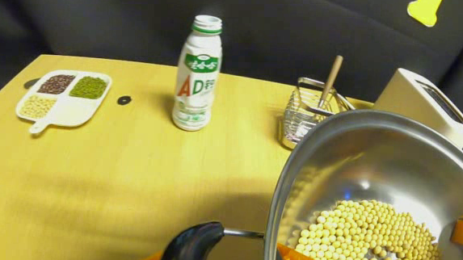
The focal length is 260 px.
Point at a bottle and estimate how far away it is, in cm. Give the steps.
Pixel: (196, 74)
Edge pixels: (177, 69), (217, 76)
Size in the image = sqrt((217 - 177)**2 + (76 - 69)**2) = 41 px
Real size ~ 5.8 cm
Distance = focal length * real size / size in the image = 260 * 5.8 / 41 = 36.8 cm
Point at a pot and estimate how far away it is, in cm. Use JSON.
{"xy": [396, 191], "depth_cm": 22.4}
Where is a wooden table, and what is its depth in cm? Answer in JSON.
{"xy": [48, 199], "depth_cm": 27.1}
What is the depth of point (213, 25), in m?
0.317
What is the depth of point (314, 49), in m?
0.648
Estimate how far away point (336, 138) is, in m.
0.191
